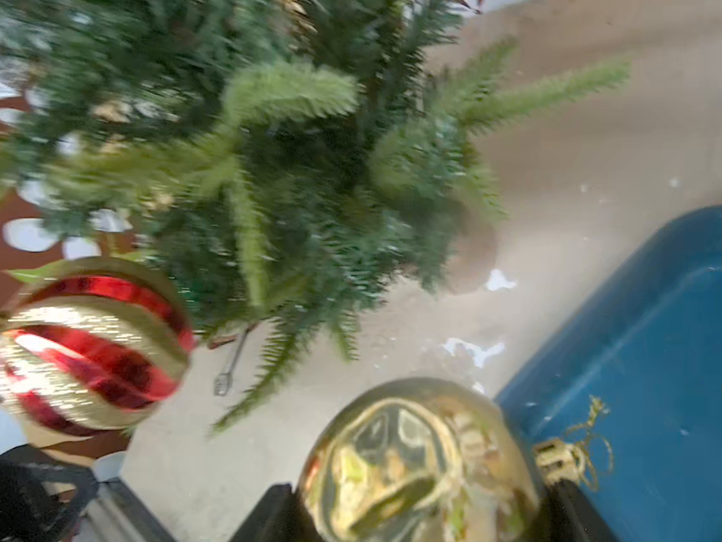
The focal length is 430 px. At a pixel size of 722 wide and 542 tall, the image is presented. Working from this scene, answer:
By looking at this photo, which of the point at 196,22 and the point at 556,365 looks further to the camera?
the point at 556,365

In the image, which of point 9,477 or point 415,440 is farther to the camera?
point 9,477

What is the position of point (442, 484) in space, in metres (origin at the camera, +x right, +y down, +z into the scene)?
(0.015, 0.036, 0.077)

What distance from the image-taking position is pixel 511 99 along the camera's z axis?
21.6 centimetres

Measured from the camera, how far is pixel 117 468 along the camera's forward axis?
2.499 feet

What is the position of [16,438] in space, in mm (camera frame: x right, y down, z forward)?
(-485, 222, 687)

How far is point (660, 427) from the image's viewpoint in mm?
278

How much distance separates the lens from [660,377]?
28.6cm

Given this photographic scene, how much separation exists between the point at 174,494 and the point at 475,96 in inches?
24.45

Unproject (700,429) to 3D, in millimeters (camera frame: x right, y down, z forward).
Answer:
(228, 100, 263)

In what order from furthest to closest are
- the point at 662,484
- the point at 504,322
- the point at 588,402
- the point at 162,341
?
1. the point at 504,322
2. the point at 588,402
3. the point at 662,484
4. the point at 162,341

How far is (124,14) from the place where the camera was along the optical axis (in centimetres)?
19.3

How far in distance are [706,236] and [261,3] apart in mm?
303

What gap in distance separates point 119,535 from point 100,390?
2.065ft

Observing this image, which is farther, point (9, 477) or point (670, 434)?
point (9, 477)

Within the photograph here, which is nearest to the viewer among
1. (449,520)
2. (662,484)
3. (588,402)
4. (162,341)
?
(449,520)

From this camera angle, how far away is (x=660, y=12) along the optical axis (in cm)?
37.2

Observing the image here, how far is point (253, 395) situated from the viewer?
215 millimetres

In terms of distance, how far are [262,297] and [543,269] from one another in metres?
0.278

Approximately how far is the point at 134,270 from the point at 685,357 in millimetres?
342

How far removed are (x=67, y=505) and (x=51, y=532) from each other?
0.86 inches

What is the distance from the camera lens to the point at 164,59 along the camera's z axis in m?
0.215

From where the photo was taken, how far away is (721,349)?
26.6 cm
